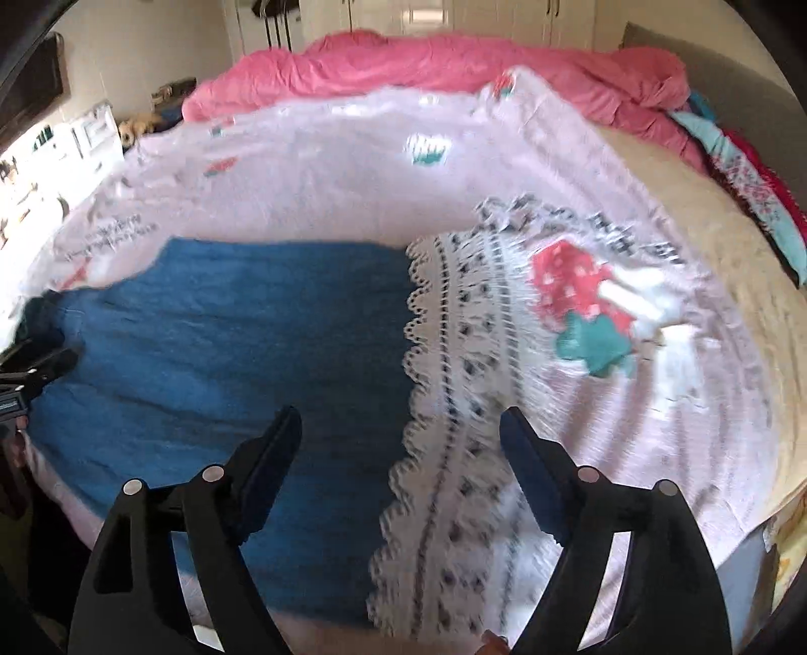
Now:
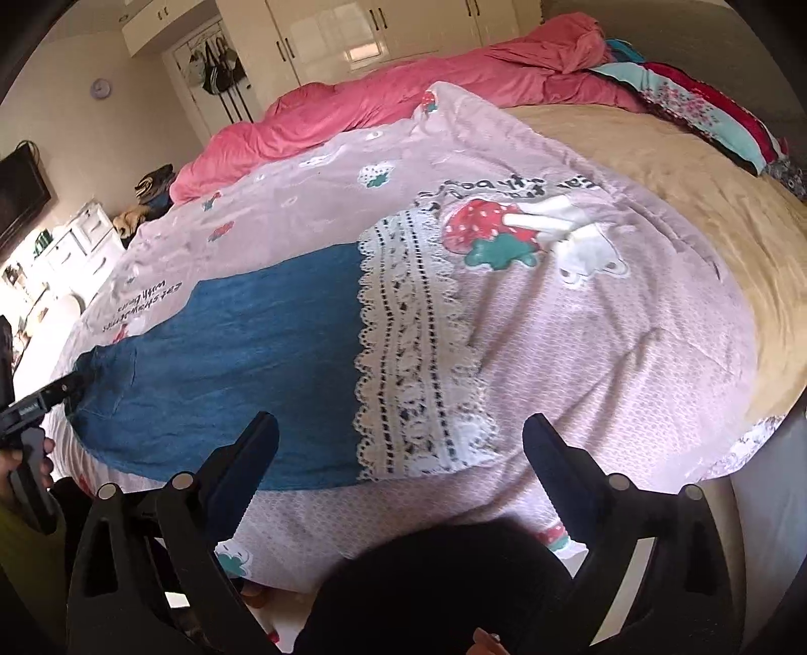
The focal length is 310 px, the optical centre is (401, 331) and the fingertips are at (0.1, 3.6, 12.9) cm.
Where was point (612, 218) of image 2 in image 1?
[697, 320]
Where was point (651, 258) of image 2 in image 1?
[729, 395]
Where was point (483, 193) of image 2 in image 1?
[571, 233]
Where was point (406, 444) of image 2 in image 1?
[441, 613]
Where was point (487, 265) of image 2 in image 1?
[583, 362]
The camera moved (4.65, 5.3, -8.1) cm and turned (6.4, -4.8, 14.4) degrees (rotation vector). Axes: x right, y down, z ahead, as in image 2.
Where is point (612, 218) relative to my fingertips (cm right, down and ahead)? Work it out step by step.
Same point in image 1: (697, 320)
Lens distortion: too large to triangulate
Estimated depth ≈ 22.8 cm
Right of the camera ≈ 19.9 cm
Down from the camera ≈ -10.6 cm
Offset = (right, down, depth) − fingertips = (19.9, -10.6, 22.8) − (0.1, 3.6, 12.9) = (19.8, -14.2, 9.9) cm
Is that point where the fingertips would close? no
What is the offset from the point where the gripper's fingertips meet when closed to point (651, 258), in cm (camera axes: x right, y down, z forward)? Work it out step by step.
Same point in image 1: (729, 395)
Lens distortion: too large to triangulate
Estimated depth ≈ 17.5 cm
Right of the camera ≈ 19.3 cm
Down from the camera ≈ -5.6 cm
Offset = (right, down, depth) − fingertips = (19.3, -5.6, 17.5) − (0.1, 3.6, 12.9) = (19.2, -9.2, 4.6) cm
Is that point where the fingertips would close? no
